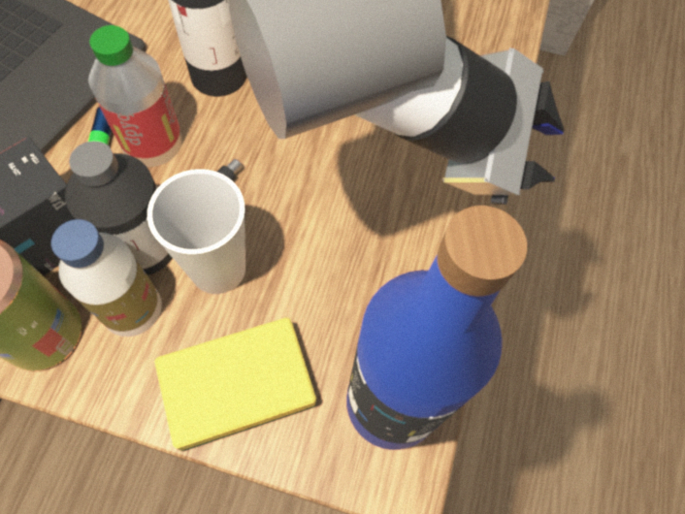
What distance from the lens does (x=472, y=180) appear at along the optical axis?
397 millimetres

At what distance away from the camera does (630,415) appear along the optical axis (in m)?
1.293

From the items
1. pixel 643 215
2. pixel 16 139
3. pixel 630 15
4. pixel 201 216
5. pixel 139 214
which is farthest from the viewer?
pixel 630 15

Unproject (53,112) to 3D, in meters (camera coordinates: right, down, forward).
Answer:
(-0.284, -0.142, 0.586)

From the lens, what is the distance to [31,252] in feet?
1.619

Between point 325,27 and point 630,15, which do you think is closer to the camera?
point 325,27

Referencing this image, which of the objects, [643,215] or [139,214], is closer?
[139,214]

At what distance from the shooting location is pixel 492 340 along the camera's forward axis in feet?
0.984

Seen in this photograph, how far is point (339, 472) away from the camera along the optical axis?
18.54 inches

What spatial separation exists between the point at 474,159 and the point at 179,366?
0.275 m

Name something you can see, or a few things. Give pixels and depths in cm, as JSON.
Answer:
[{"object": "can", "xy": [7, 305], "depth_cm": 39.3}, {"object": "bottle", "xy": [134, 98], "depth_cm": 49.2}, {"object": "cup", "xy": [201, 224], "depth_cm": 51.0}]

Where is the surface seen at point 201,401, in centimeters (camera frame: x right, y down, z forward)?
(-10.9, 11.1, 46.5)

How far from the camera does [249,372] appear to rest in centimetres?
47.5

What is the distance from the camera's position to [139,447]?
122.6 cm

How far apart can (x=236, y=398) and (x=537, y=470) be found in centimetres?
96.6

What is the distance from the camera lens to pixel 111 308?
447 mm

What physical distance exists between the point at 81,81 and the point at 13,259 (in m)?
0.271

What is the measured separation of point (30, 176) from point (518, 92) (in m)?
0.370
